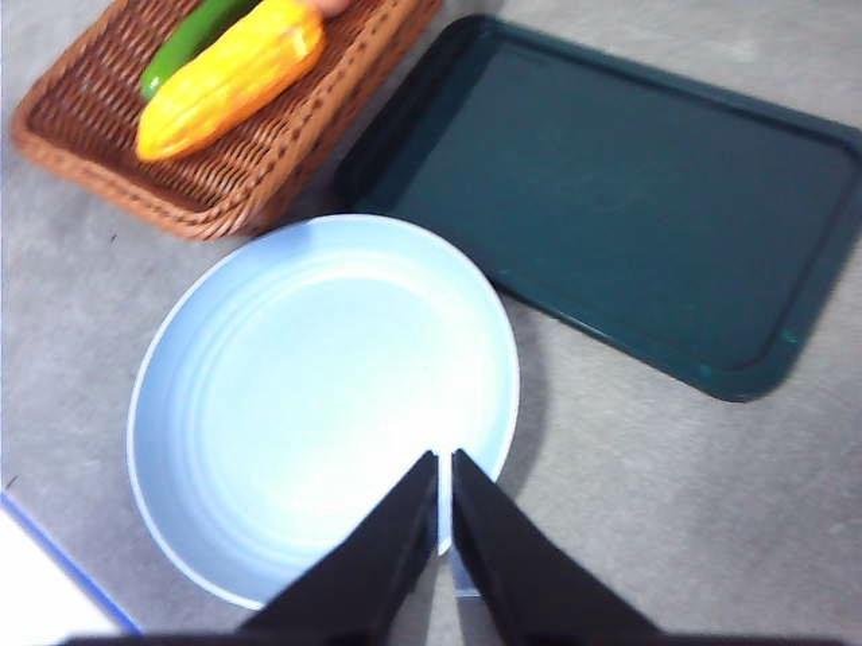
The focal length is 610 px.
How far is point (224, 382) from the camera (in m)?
0.34
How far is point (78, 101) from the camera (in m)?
0.38
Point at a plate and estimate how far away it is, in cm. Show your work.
Location: (322, 403)
Edge pixels: (127, 459), (515, 346)
Apparent size = sqrt((515 - 127)^2 + (459 - 346)^2) = 404 px
Physical size: about 19.4 cm
Depth = focal length * physical size / apparent size = 610 * 19.4 / 404 = 29.3 cm
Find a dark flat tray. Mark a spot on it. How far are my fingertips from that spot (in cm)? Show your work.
Where the fingertips would meet: pixel (446, 466), depth: about 12.3 cm
Dark flat tray: pixel (618, 203), depth: about 32.9 cm
Forward = object depth - fingertip depth = 32.9 - 12.3 = 20.6 cm
Right of the fingertips: about 9.5 cm
Down from the fingertips: about -9.3 cm
Total distance = sqrt(forward^2 + right^2 + down^2) = sqrt(20.6^2 + 9.5^2 + (-9.3)^2) = 24.5 cm
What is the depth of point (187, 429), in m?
0.32
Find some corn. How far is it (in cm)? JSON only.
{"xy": [228, 73], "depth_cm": 36.1}
